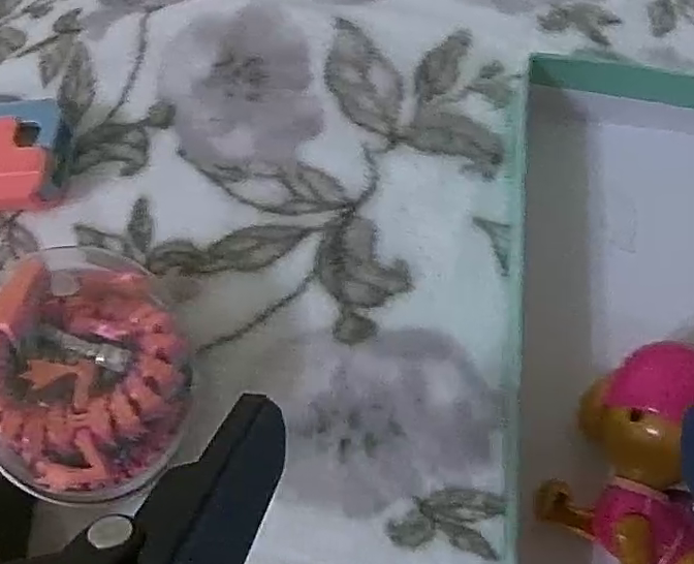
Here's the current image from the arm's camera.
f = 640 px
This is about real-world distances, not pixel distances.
Question: The point at [351, 57] is how far from the point at [69, 428]? Reply in plain English.
Answer: The distance is about 0.163 m.

Question: The point at [289, 93] is how far from the point at [186, 421]? Reply in plain English.
Answer: The distance is about 0.123 m.

Question: The point at [312, 57] is how far from the point at [629, 97]? Reply in plain English.
Answer: The distance is about 0.119 m.

